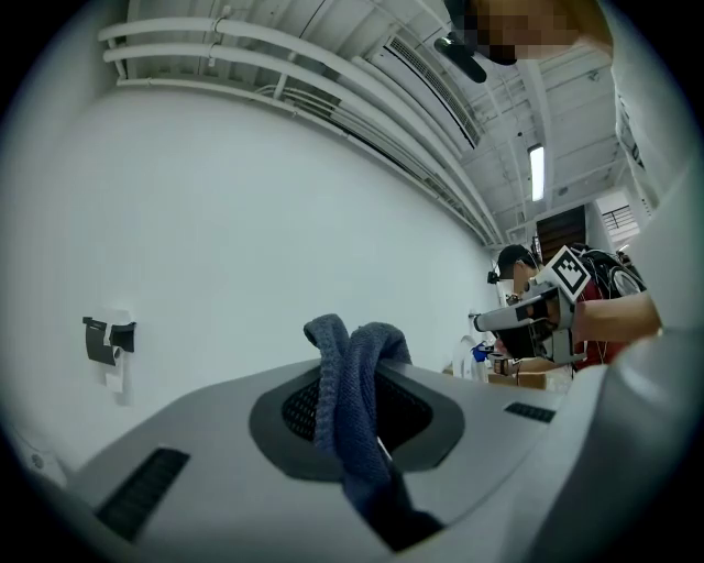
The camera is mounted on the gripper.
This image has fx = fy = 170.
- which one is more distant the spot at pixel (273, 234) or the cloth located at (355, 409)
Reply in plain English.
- The spot at pixel (273, 234), it's more distant.
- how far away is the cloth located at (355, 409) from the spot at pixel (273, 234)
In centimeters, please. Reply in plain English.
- Estimated: 75.4 cm.
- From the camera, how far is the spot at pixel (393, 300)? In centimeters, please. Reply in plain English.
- Close to 103.7 cm.
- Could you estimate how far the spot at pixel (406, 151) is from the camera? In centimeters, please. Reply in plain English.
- I'd say 133.2 cm.
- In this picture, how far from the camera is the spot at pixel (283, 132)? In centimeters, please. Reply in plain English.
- The camera is 84.0 cm from the spot at pixel (283, 132).
